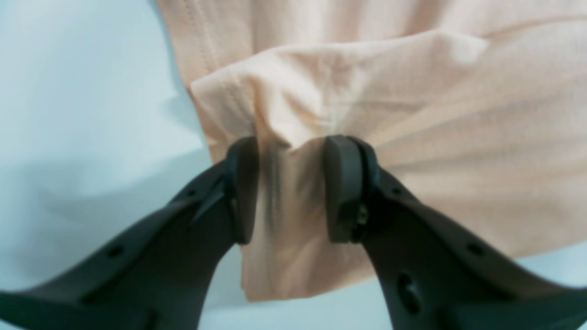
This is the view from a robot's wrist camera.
> What is the distance between the camera and the spot at pixel <137, 30>?
Approximately 4.8 inches.
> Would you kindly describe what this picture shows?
Two black gripper fingers are pinching a bunched-up piece of peach-coloured fabric on a pale, bluish-white surface.
> What depth does the camera see the point @ <221, 96> at?
Around 4.4 inches.
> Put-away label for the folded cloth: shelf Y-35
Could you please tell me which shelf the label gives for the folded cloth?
Shelf Y-35
> Let me know whether the spot at pixel <37, 102> is farther from the camera than 9 inches.
no
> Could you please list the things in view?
Peach-coloured cloth, two black gripper fingers, pale surface
> From the camera, how far is the spot at pixel <492, 171>?
The depth is 4.6 inches.
